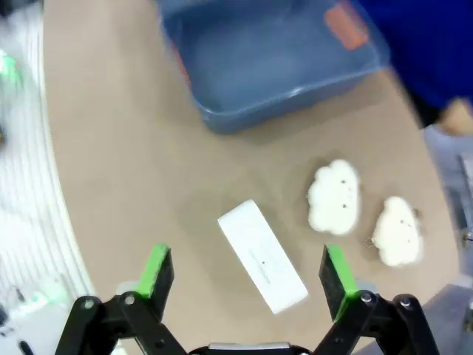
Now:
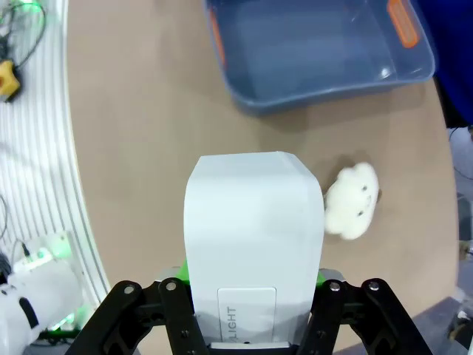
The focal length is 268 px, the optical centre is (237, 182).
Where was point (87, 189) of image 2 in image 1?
[77, 224]
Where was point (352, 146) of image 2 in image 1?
[325, 147]
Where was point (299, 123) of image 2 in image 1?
[271, 134]
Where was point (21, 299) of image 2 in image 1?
[22, 343]
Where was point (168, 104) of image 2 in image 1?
[147, 133]
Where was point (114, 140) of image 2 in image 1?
[99, 173]
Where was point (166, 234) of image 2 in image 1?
hidden
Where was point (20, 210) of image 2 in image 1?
[12, 259]
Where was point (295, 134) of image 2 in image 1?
[269, 144]
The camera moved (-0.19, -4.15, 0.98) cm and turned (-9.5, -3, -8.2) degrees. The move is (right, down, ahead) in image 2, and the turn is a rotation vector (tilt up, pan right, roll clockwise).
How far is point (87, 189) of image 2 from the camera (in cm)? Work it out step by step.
In image 1: (77, 224)
Lens distortion: too large to triangulate
Depth by eye: about 35.7 cm
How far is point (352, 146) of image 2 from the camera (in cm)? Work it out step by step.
In image 1: (325, 147)
Lens distortion: too large to triangulate
Depth by eye: about 35.2 cm
